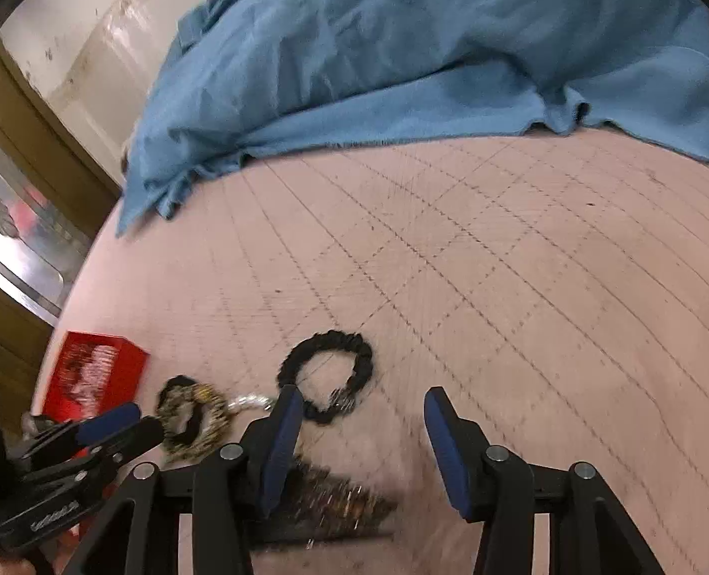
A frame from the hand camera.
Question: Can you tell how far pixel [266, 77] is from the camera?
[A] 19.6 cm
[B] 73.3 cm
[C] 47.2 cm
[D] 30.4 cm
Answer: [D]

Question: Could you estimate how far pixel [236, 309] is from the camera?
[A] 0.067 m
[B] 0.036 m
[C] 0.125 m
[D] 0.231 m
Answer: [D]

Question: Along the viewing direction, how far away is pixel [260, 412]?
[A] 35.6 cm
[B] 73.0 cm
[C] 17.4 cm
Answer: [C]

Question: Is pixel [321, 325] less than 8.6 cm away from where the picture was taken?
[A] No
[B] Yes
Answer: [A]

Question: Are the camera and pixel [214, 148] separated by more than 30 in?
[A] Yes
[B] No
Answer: [B]

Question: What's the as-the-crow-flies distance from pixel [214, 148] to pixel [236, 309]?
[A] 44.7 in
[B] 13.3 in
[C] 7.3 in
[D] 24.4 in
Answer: [B]

